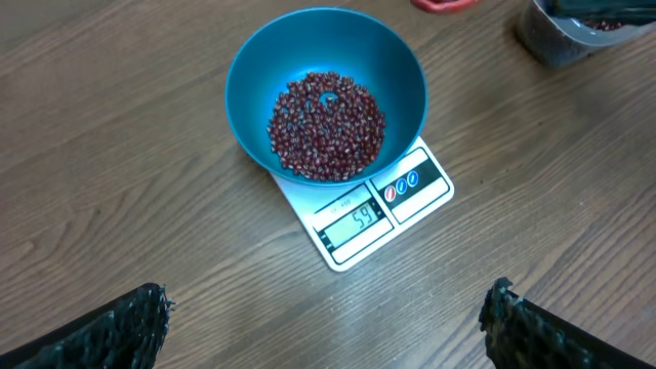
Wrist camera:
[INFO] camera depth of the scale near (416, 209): 336 mm
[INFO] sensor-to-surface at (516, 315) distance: 81 mm
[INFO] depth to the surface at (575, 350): 63 mm
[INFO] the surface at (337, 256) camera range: 322 mm
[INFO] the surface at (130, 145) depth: 369 mm
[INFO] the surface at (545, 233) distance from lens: 347 mm
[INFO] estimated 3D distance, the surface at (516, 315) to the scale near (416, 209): 258 mm
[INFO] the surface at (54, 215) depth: 345 mm
